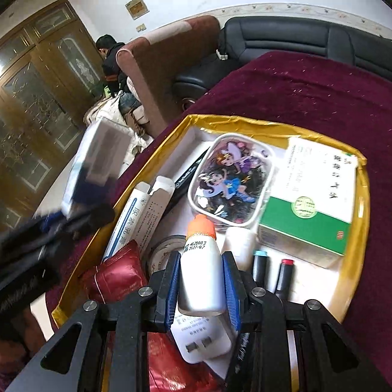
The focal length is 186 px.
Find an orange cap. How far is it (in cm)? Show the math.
Pixel: (201, 227)
Endpoints: (188, 226), (214, 226)
Apparent size = 214 − 188 = 26 px
Actual size ≈ 1.9 cm
Depth = focal length × actual size / apparent size = 186 × 1.9 / 26 = 13.6 cm
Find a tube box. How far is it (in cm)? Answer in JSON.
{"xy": [139, 214], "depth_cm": 17.9}
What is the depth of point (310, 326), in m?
0.05
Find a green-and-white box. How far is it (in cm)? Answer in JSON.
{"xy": [310, 205], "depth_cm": 11.9}
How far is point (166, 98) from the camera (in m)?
1.13
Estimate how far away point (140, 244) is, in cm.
17.6
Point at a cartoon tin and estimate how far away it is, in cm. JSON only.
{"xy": [232, 180], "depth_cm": 16.5}
